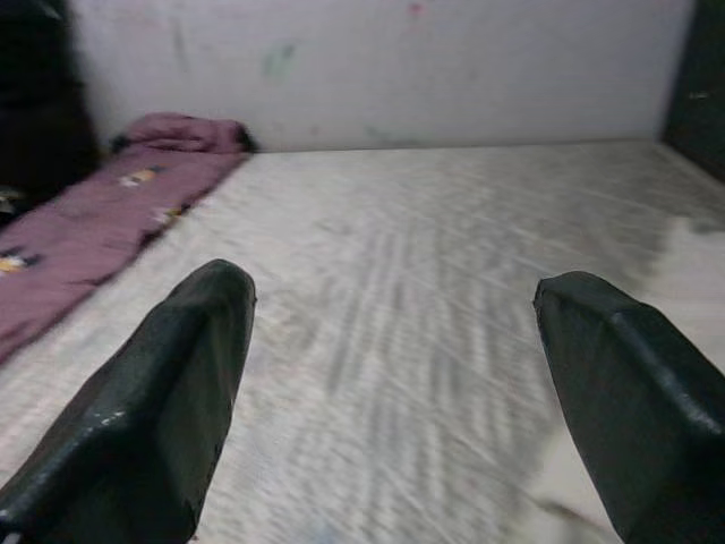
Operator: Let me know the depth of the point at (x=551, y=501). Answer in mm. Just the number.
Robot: 374
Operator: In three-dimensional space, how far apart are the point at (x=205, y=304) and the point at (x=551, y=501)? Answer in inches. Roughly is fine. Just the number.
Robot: 15
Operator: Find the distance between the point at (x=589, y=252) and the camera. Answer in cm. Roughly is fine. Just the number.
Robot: 82
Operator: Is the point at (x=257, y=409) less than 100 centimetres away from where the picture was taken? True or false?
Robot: true
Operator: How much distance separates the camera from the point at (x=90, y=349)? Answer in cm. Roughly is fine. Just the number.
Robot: 71
